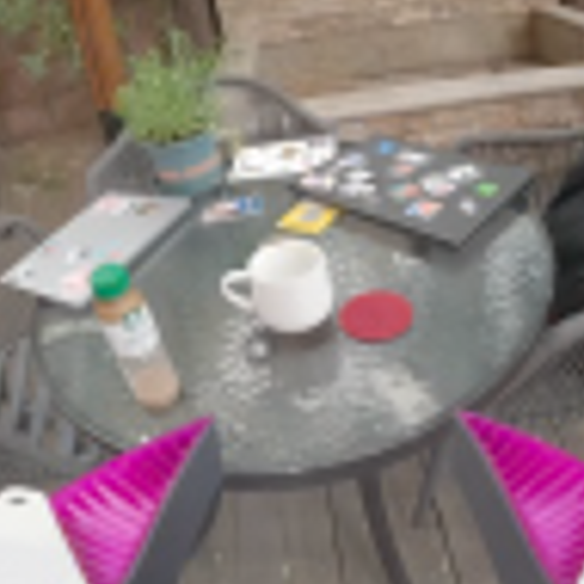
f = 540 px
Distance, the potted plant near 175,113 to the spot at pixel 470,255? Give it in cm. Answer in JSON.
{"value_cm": 58}
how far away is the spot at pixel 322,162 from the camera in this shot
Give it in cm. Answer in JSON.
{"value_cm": 100}
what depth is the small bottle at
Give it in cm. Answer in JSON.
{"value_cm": 53}
